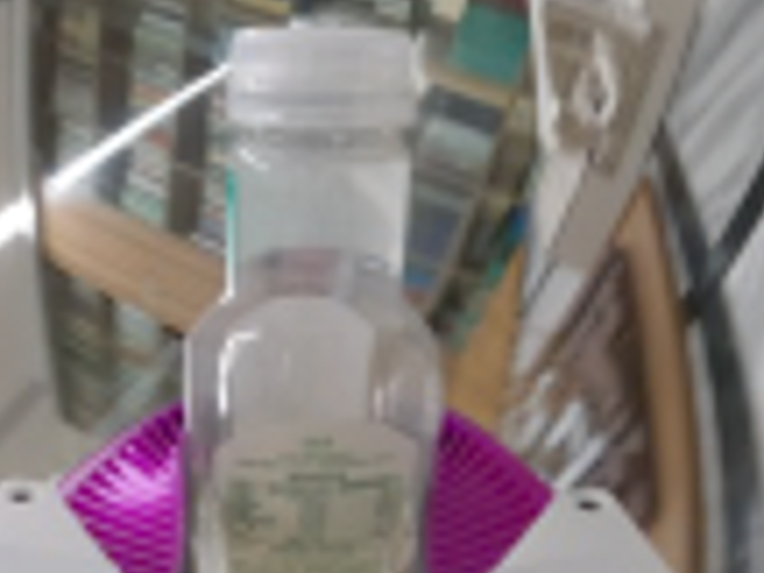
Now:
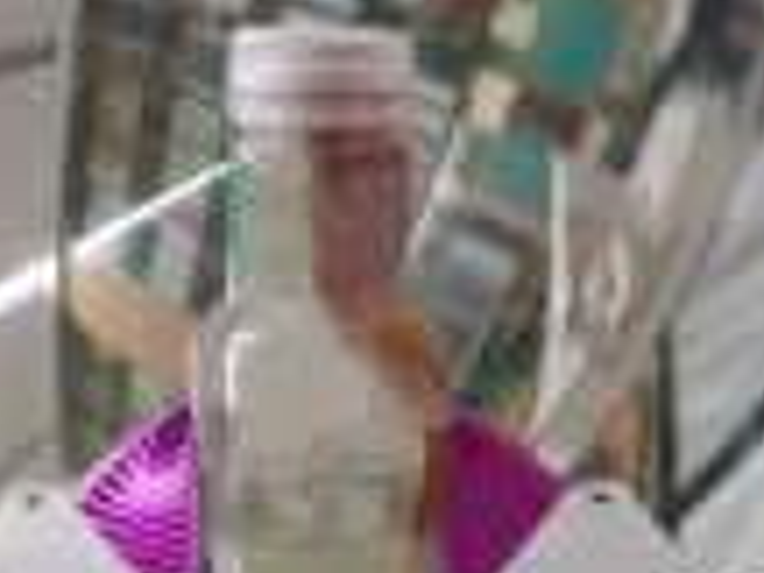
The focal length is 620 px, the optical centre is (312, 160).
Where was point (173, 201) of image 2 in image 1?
[145, 126]
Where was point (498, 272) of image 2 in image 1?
[475, 152]
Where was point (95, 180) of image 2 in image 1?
[62, 110]
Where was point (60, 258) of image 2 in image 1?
[34, 197]
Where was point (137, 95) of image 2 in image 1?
[97, 18]
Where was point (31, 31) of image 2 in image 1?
out of view
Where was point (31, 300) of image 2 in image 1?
[11, 245]
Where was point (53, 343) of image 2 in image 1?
[36, 287]
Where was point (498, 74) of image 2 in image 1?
out of view
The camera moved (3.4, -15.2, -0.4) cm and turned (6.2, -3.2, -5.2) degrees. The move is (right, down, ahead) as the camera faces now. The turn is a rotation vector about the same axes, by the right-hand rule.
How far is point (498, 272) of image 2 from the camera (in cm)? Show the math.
Same point in image 1: (475, 152)
Lens distortion: too large to triangulate
Depth ≈ 246.5 cm
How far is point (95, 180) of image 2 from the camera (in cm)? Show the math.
Same point in image 1: (62, 110)
Lens distortion: too large to triangulate
Depth ≈ 336.3 cm
